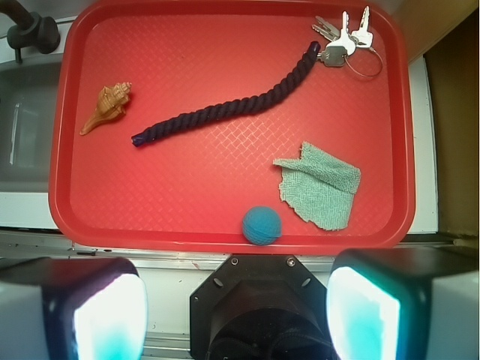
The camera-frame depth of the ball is 10 inches.
